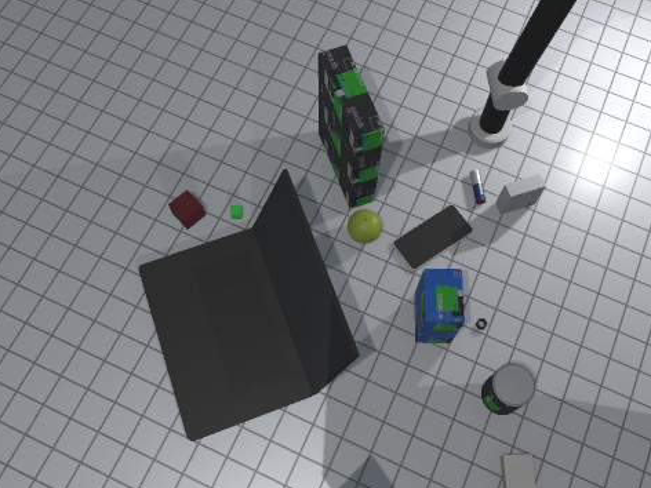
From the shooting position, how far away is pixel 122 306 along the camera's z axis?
4.672 ft

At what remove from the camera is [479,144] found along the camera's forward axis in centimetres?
153.9

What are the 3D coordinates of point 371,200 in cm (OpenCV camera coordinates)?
(9.4, -8.9, 149.6)

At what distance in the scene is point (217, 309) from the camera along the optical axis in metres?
1.410

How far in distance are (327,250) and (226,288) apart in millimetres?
212

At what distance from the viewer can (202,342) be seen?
1.387 meters

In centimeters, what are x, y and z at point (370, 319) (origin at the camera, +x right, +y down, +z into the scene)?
(8.6, 14.4, 141.6)

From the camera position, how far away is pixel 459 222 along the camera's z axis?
147.9 centimetres

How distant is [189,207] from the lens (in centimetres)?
144.6

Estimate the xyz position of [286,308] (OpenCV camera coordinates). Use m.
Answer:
(-0.074, 0.120, 1.389)

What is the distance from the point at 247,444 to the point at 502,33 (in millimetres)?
1051

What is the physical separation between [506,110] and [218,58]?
0.643m

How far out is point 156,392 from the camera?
136.6 centimetres

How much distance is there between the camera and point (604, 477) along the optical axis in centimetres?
131.2

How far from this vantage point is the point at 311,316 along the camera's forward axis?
1296 millimetres
